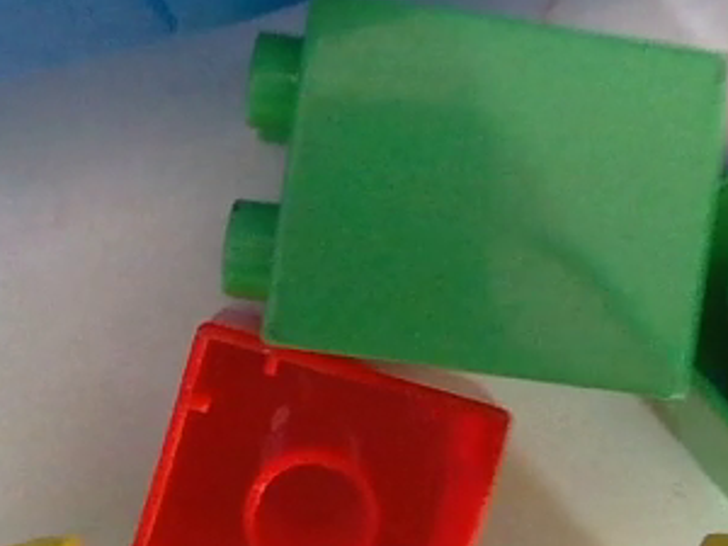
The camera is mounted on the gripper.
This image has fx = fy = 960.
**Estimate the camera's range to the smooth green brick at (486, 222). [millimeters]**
The camera is 84mm from the smooth green brick at (486, 222).

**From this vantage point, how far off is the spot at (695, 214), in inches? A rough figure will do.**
It's roughly 3in from the lens.

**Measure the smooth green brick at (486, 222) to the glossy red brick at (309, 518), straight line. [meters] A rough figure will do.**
0.03m

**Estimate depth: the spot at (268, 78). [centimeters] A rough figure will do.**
The spot at (268, 78) sits about 9cm away.

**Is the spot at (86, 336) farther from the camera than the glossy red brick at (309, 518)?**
Yes.

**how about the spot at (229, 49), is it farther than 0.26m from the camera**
No.

